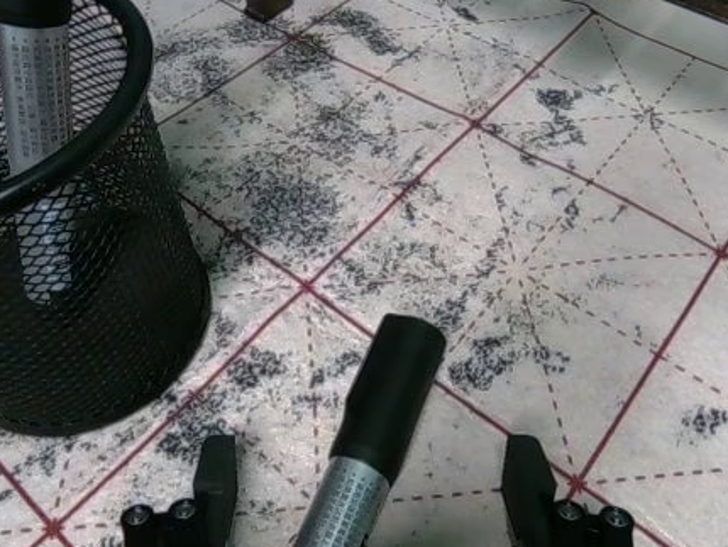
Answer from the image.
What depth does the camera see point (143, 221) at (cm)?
16.0 cm.
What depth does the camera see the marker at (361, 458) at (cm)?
17.2 cm.
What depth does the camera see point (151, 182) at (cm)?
16.0 cm.
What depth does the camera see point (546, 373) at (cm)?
20.3 cm.
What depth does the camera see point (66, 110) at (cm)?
16.3 cm.
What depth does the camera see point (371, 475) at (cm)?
17.1 cm.
